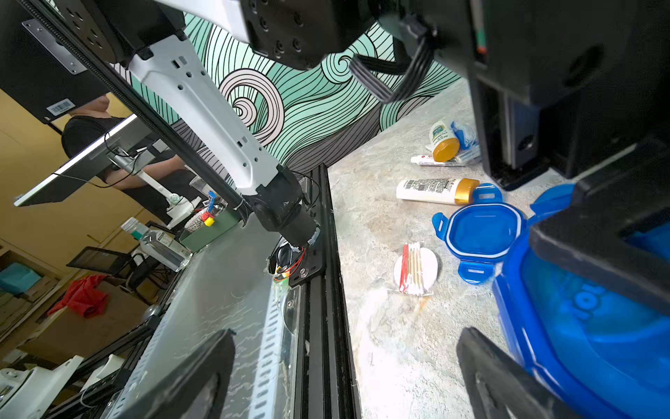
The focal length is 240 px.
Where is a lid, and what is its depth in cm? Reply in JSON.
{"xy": [480, 232], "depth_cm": 28.7}
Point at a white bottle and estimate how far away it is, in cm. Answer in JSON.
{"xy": [440, 191], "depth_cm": 34.1}
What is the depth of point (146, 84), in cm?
27.1
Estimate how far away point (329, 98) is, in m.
0.642
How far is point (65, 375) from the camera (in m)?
0.596
